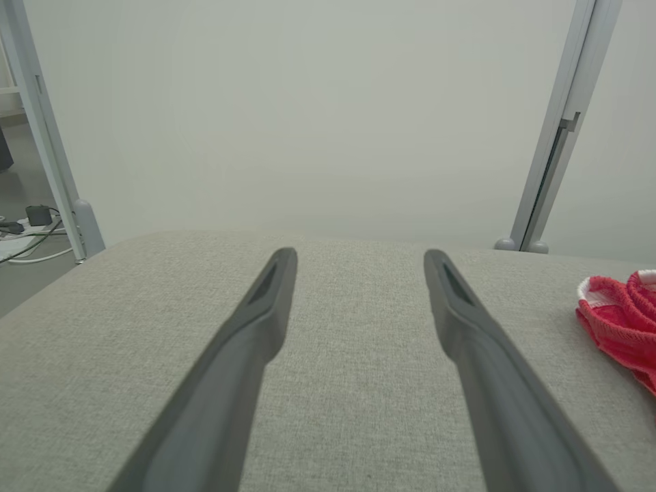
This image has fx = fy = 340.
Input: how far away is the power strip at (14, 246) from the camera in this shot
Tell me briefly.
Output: It's roughly 1.067 m from the lens.
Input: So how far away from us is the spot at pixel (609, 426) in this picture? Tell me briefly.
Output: 0.179 m from the camera.
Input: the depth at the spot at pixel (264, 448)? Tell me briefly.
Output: The depth is 0.189 m.
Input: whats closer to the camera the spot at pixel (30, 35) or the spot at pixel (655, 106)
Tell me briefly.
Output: The spot at pixel (655, 106) is nearer the lens.
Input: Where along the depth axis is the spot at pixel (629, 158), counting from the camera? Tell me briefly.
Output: 0.529 m from the camera.
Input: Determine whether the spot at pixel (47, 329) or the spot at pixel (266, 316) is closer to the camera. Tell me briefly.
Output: The spot at pixel (266, 316), by the look of it.
